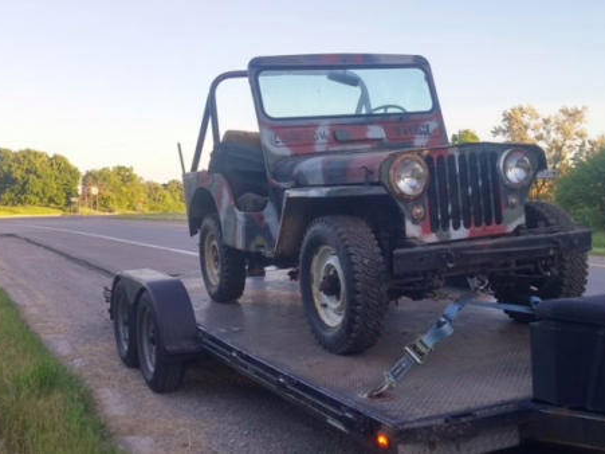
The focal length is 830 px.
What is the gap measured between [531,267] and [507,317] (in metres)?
0.58

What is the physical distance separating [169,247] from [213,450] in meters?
15.8

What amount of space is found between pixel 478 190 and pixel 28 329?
208 inches

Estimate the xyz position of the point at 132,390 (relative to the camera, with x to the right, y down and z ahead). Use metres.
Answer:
(-1.25, 1.20, 6.11)

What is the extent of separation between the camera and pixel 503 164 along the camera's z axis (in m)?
4.82

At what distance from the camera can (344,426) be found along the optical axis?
11.8 ft

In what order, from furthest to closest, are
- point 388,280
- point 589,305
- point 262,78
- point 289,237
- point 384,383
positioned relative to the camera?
point 262,78
point 289,237
point 388,280
point 384,383
point 589,305

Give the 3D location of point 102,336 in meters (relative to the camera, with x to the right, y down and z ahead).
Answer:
(-1.99, 1.09, 8.33)

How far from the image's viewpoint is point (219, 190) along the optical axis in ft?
22.2

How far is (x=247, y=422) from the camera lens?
5226mm

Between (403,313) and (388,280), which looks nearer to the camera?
(388,280)

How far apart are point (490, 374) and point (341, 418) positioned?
0.85 meters

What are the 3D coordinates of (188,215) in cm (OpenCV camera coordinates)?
(-105, -11, 768)

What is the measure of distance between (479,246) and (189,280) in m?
4.30

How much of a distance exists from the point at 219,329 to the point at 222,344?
1.26 ft

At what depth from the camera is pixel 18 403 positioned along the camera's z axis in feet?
17.0

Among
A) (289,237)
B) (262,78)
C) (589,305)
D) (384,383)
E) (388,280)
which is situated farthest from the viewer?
(262,78)

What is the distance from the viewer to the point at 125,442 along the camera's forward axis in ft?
16.0

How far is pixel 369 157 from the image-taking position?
4808mm

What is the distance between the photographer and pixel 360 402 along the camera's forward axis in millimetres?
3620

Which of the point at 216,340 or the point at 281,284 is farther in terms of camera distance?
the point at 281,284

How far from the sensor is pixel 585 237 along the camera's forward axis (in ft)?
15.9
